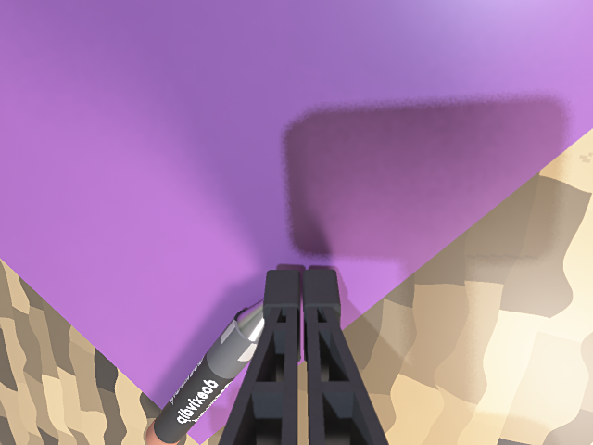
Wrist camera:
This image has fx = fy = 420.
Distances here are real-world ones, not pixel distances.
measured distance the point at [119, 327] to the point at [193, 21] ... 11.7 centimeters
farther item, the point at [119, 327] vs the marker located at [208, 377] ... The point at [119, 327]
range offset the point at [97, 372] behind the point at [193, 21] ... 6.9 centimeters
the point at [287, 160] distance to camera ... 11.7 centimeters
